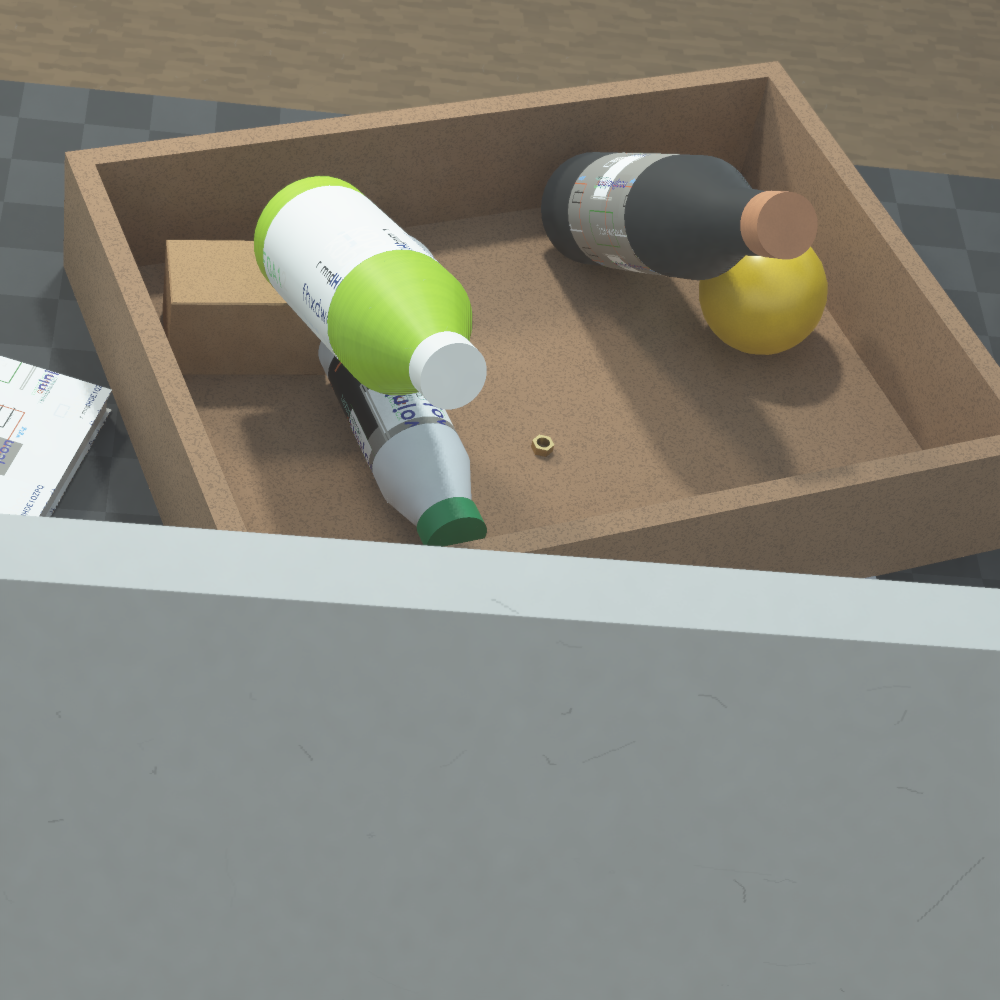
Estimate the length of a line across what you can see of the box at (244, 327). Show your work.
True size ≈ 6.6 cm
Opposite edges: (244, 241), (244, 374)
Size in pixels = 374 − 241 = 133 px
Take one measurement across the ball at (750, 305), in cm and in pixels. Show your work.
True size ≈ 6.4 cm
Opposite edges: (703, 313), (826, 295)
Size in pixels = √((826 − 703)² + (313 − 295)²) = 124 px
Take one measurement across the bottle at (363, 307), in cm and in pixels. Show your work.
True size ≈ 6.0 cm
Opposite edges: (326, 345), (422, 249)
Size in pixels = √((422 − 326)² + (345 − 249)²) = 136 px
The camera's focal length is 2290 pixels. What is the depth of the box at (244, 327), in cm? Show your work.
Distance from the camera = focal length × true size ÷ size in pixels = 2290 × 6.6 ÷ 133 = 113.6 cm
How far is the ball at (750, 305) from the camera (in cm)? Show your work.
Distance from the camera = focal length × true size ÷ size in pixels = 2290 × 6.4 ÷ 124 = 118.2 cm
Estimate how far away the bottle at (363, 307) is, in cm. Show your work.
Distance from the camera = focal length × true size ÷ size in pixels = 2290 × 6.0 ÷ 136 = 101.0 cm
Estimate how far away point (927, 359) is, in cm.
115.7
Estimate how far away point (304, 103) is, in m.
2.29
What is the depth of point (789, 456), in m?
1.16
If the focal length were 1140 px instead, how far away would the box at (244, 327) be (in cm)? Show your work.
Distance from the camera = focal length × true size ÷ size in pixels = 1140 × 6.6 ÷ 133 = 56.6 cm
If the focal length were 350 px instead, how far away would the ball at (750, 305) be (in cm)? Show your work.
Distance from the camera = focal length × true size ÷ size in pixels = 350 × 6.4 ÷ 124 = 18.1 cm
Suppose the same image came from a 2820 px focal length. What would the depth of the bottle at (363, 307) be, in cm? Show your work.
Distance from the camera = focal length × true size ÷ size in pixels = 2820 × 6.0 ÷ 136 = 124.4 cm
